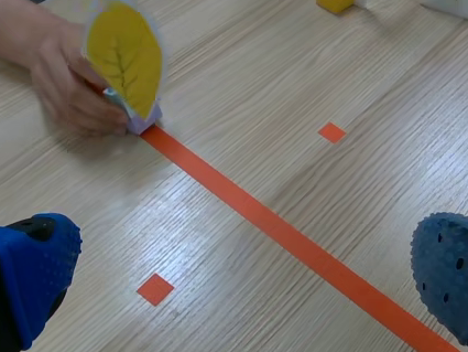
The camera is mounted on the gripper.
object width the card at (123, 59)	6.8 cm
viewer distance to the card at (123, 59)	31.6 cm
